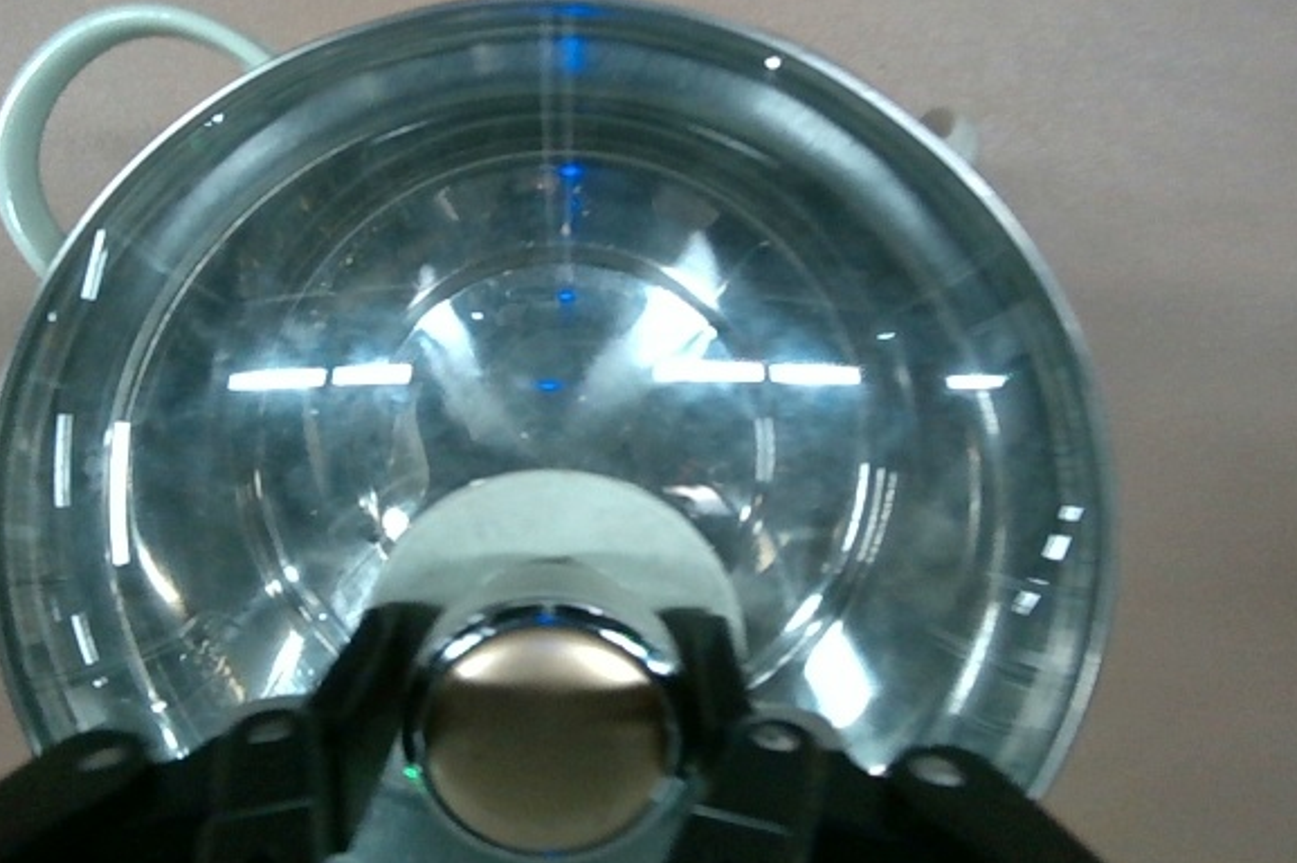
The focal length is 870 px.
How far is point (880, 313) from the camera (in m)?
0.199
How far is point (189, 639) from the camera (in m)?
0.209
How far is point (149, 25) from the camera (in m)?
0.181
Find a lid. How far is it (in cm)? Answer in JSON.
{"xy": [470, 241], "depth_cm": 20.5}
